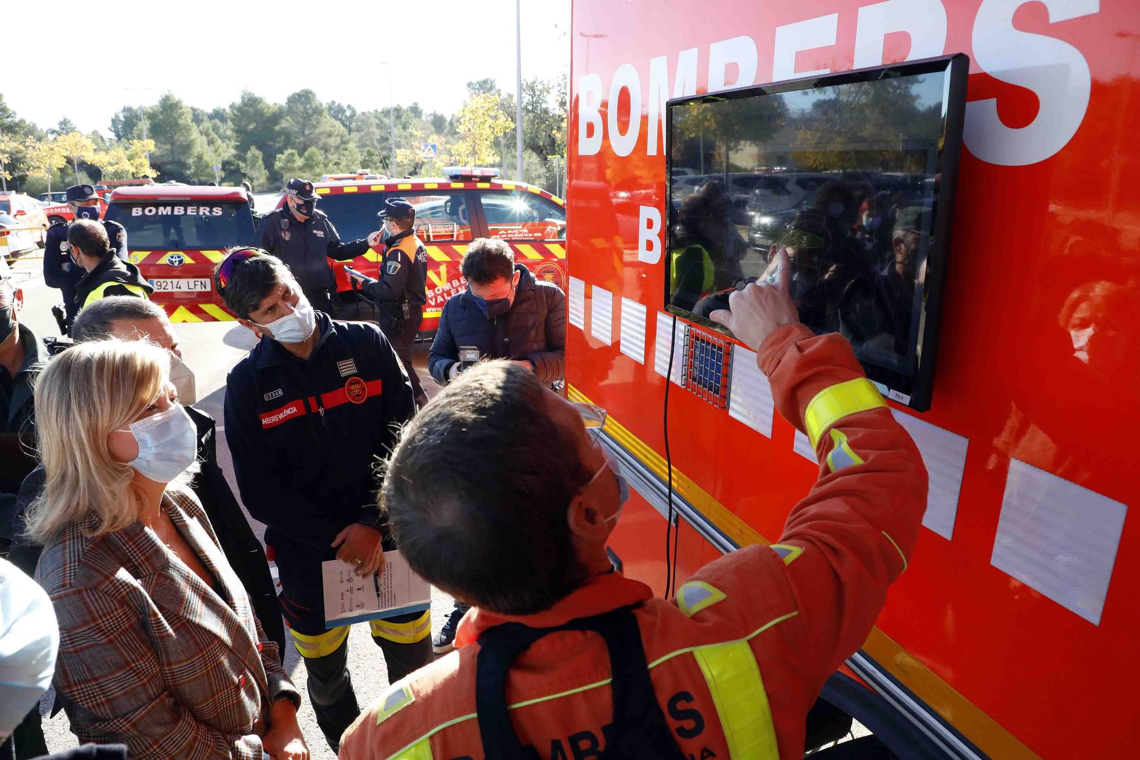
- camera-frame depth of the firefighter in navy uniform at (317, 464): 2.54 m
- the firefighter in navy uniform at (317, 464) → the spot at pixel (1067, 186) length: 1.83 m
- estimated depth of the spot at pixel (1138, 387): 1.44 m
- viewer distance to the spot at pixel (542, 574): 1.34 m
